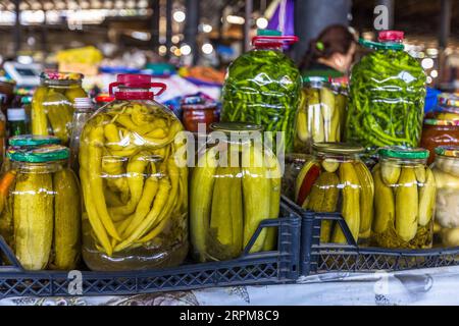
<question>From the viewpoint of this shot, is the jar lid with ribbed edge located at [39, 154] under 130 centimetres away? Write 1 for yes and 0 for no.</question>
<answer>1</answer>
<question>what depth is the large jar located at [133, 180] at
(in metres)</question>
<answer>Its depth is about 1.031 metres.</answer>
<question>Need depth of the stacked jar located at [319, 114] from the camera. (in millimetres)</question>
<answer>About 1394 millimetres from the camera.</answer>
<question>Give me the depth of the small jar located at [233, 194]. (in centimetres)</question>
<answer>About 107.1 centimetres from the camera.</answer>
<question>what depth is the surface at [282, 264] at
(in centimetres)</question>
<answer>The camera is 108.1 centimetres from the surface at [282, 264].</answer>
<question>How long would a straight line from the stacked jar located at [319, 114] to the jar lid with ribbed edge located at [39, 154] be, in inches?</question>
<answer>Roughly 23.9 inches.</answer>
